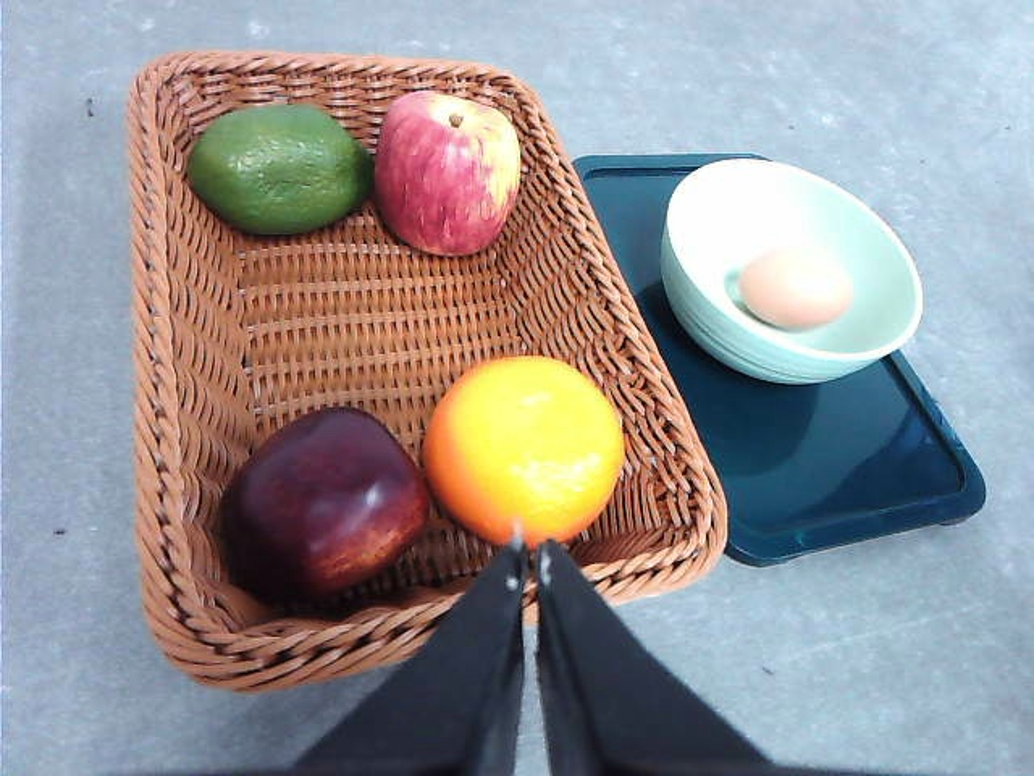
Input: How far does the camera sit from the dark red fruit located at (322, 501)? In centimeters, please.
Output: About 23.4 centimeters
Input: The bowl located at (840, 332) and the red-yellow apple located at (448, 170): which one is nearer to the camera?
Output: The red-yellow apple
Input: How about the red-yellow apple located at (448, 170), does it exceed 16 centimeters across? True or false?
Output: False
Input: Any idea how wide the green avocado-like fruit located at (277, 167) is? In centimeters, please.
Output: About 8.0 centimeters
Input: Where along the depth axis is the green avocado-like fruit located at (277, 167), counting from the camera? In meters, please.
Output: About 0.328 meters
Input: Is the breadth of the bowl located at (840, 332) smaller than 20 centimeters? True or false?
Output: True
